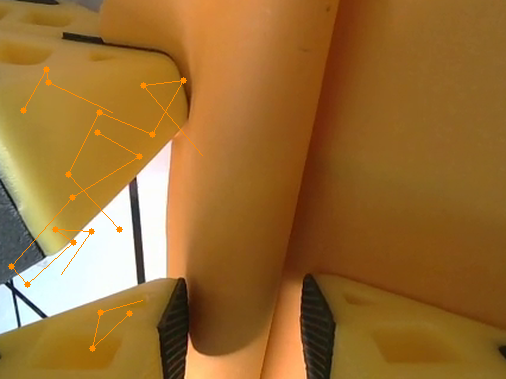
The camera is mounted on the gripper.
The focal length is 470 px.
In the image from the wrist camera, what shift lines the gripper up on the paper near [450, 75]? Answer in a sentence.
Adjust 3 centimeters right and 5 centimeters up.

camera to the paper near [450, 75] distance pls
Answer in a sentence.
I'd say 7 centimeters.

